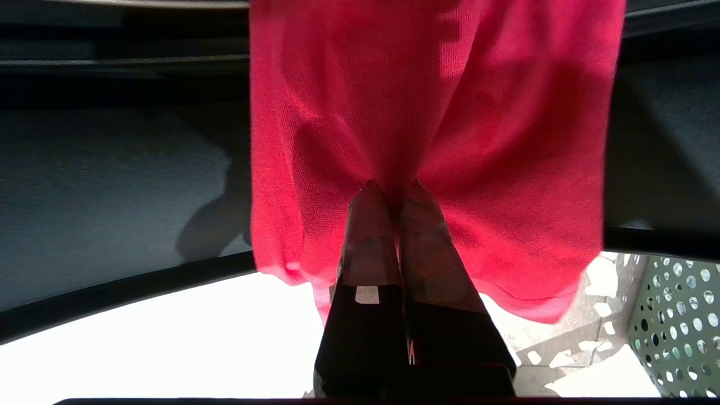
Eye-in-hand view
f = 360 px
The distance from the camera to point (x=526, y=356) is 586mm.
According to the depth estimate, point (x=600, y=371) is 581mm from the camera.
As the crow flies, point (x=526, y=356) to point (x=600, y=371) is 121mm.
